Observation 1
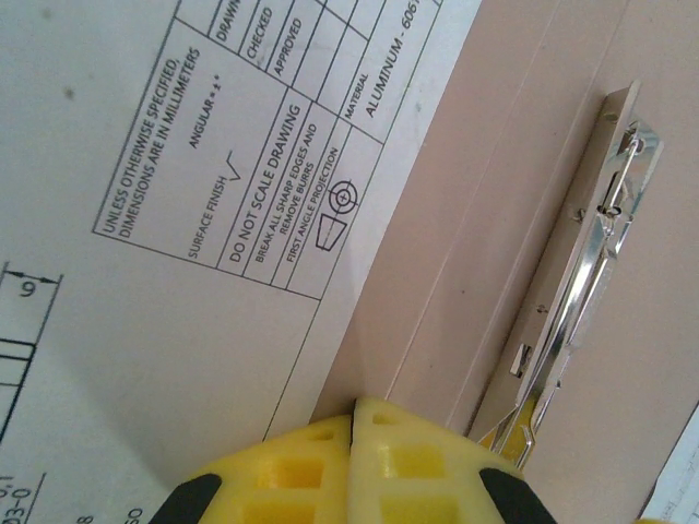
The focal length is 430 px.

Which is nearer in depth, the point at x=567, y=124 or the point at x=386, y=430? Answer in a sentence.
Of the point at x=567, y=124 and the point at x=386, y=430, nearest the camera position is the point at x=386, y=430.
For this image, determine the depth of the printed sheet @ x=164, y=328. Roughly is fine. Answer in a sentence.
The camera sees the printed sheet @ x=164, y=328 at a depth of 62 millimeters.
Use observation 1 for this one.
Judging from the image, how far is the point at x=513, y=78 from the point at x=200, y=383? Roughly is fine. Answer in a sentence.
A straight line from the point at x=513, y=78 to the point at x=200, y=383 would be 82 millimeters long.
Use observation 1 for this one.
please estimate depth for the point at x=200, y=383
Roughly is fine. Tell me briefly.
The point at x=200, y=383 sits 68 millimeters from the camera.
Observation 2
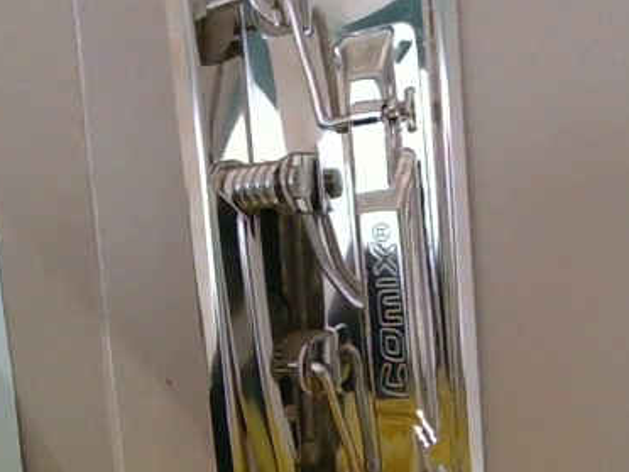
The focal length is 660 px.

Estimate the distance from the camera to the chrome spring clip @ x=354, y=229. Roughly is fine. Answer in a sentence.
The distance from the camera to the chrome spring clip @ x=354, y=229 is 83 millimeters.
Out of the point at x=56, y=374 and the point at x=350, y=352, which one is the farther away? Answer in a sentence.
For the point at x=56, y=374 versus the point at x=350, y=352, the deeper object is the point at x=56, y=374.
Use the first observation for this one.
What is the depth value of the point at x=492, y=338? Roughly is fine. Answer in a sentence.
The point at x=492, y=338 lies at roughly 108 millimeters from the camera.
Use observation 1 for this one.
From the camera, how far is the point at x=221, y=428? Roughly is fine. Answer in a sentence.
Looking through the camera, the point at x=221, y=428 is about 73 millimeters away.
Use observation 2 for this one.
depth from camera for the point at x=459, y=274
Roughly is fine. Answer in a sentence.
The photo places the point at x=459, y=274 at a depth of 81 millimeters.
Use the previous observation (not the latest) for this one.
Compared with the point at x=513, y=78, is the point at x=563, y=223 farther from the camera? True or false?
True.
